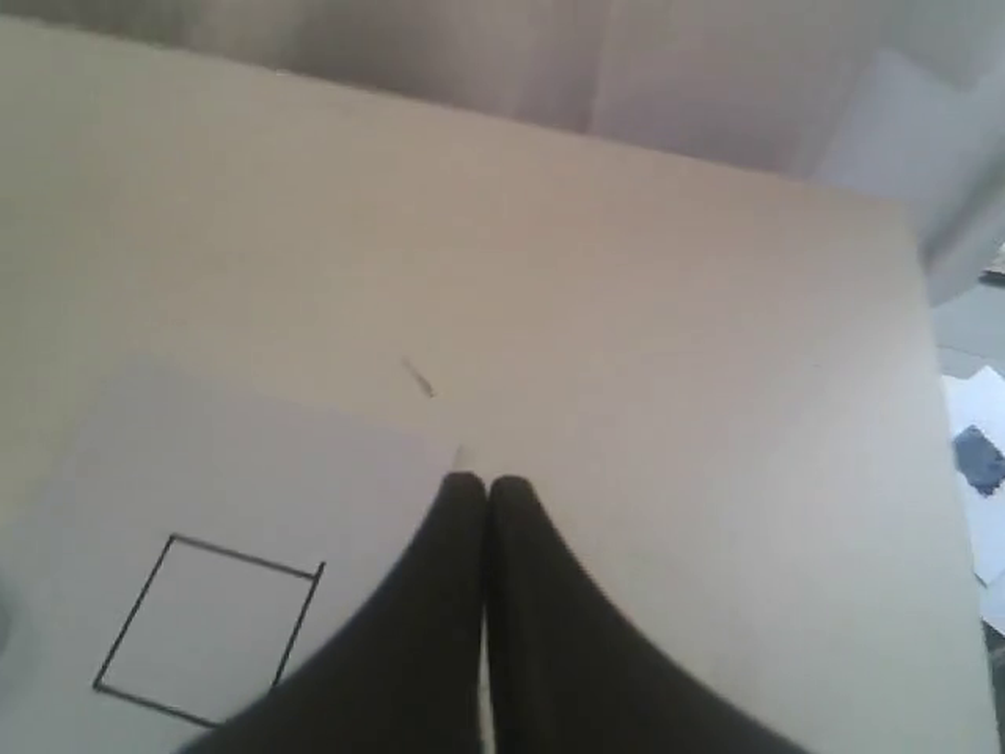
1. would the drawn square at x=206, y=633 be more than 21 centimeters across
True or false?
False.
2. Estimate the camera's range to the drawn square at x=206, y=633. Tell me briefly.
In this image, the depth of the drawn square at x=206, y=633 is roughly 404 millimeters.
